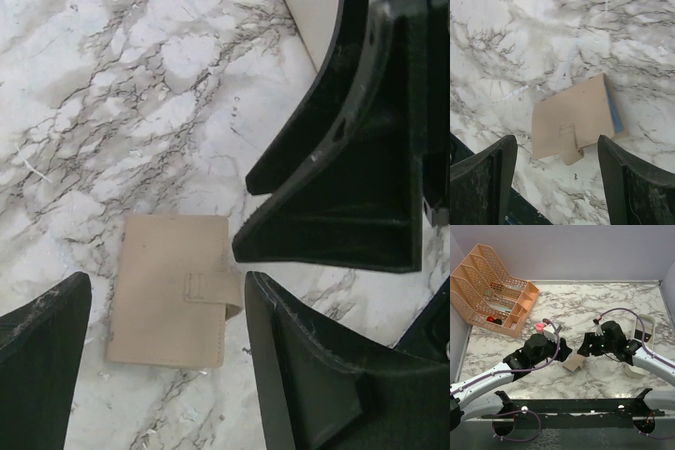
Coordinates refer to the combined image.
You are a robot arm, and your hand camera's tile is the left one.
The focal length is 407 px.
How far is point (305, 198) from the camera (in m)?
0.171
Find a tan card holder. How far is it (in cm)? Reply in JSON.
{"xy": [168, 294], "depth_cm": 27.9}
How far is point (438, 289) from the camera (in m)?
0.410
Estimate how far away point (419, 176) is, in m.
0.143
